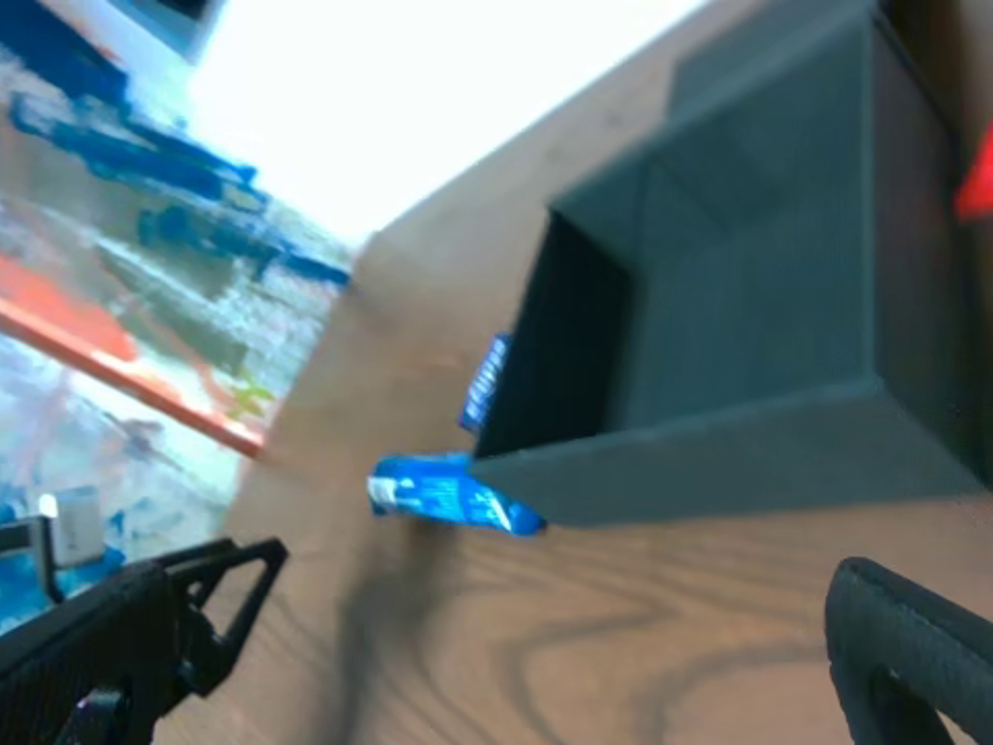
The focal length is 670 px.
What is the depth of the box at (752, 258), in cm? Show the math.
Actual size ≈ 20.8 cm
Endpoints: (533, 276), (960, 241)
Apparent size = sqrt((960 - 533)^2 + (276 - 241)^2) = 428 px
Depth = focal length * actual size / apparent size = 670 * 20.8 / 428 = 32.6 cm
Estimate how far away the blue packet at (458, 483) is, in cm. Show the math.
Actual size ≈ 4.5 cm
Endpoints: (452, 523), (463, 453)
Apparent size = sqrt((463 - 452)^2 + (523 - 453)^2) = 71 px
Depth = focal length * actual size / apparent size = 670 * 4.5 / 71 = 42.5 cm
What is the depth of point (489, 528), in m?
0.432
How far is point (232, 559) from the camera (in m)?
0.378
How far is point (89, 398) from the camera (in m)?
0.911
